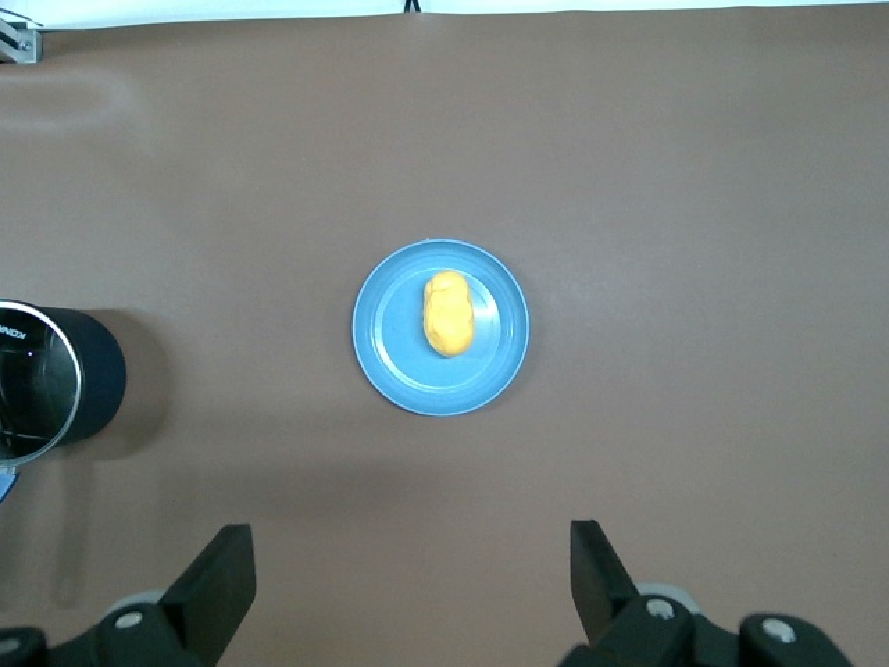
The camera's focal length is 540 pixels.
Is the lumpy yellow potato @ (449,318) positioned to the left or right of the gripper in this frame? right
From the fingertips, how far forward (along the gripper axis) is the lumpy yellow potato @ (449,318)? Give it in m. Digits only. 0.403
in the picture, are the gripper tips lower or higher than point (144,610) higher
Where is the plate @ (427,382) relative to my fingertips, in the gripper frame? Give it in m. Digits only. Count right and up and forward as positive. [-0.008, -0.046, 0.447]
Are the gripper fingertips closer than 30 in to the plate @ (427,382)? yes
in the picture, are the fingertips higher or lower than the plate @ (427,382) lower
